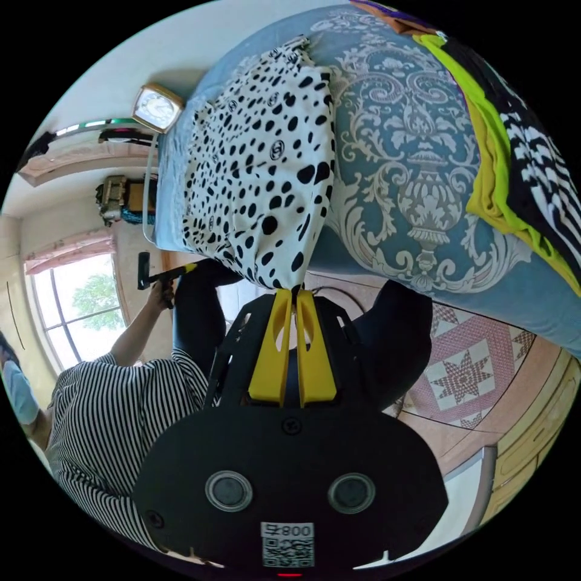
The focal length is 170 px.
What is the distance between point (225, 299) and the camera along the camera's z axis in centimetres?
211.2

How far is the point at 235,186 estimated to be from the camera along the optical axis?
42.1 cm

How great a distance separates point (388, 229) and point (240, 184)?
1.337 ft

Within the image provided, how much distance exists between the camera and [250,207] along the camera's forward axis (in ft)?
1.286

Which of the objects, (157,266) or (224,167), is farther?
(157,266)

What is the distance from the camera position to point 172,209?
2.844 feet

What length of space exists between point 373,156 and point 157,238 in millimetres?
1755

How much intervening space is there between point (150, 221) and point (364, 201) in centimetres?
428.7

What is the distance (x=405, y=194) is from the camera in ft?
0.626

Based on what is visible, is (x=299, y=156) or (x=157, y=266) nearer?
(x=299, y=156)

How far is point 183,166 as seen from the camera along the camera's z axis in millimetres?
693

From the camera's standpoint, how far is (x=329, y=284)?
115.2cm

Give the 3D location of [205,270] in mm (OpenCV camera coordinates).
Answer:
(-400, -111, 716)

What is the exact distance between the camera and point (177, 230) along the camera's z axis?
0.825m

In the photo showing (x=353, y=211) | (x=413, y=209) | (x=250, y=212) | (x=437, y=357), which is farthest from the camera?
(x=437, y=357)

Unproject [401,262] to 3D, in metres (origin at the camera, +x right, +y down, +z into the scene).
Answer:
(0.163, -0.049, 0.220)

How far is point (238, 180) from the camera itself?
0.409m

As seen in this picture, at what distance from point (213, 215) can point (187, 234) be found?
281mm

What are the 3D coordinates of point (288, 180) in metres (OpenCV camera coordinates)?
(-0.007, -0.239, 0.307)

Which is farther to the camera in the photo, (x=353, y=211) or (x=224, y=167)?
(x=224, y=167)

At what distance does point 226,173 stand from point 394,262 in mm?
548

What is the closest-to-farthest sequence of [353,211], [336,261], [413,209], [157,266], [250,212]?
1. [413,209]
2. [353,211]
3. [336,261]
4. [250,212]
5. [157,266]

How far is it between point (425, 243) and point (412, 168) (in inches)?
4.65
